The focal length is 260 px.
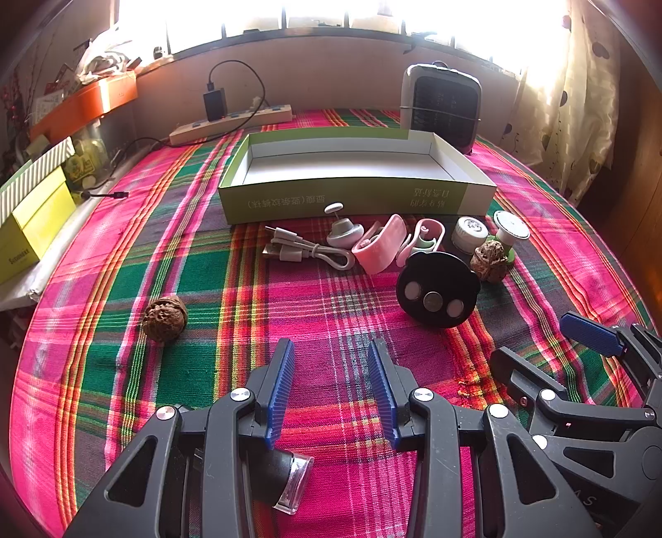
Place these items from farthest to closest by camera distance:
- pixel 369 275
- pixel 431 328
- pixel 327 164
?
pixel 327 164
pixel 369 275
pixel 431 328

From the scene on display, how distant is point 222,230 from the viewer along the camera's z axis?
192mm

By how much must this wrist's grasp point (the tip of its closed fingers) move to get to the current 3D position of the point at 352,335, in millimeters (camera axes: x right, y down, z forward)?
(12, -6, 3)

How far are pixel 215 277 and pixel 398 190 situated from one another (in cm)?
15.0

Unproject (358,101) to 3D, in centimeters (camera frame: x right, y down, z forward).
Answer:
(6.7, -42.9, 49.6)

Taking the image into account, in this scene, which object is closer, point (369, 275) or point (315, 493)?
point (315, 493)

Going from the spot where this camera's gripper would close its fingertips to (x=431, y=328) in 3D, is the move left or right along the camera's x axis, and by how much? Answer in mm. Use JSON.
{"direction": "right", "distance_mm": 57}

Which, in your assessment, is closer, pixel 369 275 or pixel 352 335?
pixel 352 335

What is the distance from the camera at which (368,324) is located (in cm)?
13.7

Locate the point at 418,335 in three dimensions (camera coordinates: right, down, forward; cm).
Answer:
(4.8, 3.0, 13.2)

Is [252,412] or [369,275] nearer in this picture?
[252,412]

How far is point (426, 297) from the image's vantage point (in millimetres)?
125

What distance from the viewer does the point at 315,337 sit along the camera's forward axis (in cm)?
13.2

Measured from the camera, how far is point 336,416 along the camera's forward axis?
0.105 m

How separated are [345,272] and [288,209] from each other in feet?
0.232

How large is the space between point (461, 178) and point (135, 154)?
2.090 feet

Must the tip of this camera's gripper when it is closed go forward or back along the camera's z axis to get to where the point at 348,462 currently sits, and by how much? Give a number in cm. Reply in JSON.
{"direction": "back", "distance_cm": 4.0}

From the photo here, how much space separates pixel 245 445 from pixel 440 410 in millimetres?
62

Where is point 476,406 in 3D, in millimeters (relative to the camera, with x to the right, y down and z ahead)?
(74, 63, 103)

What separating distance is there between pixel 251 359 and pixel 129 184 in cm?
36.1

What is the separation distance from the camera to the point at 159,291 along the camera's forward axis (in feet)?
0.496

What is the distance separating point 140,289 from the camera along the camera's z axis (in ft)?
0.501

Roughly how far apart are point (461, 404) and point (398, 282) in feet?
0.245

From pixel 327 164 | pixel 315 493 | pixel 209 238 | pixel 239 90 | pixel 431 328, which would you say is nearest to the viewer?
pixel 315 493

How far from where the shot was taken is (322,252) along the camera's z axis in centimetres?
16.6

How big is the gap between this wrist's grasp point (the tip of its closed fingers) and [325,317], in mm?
18

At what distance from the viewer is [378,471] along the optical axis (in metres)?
0.086
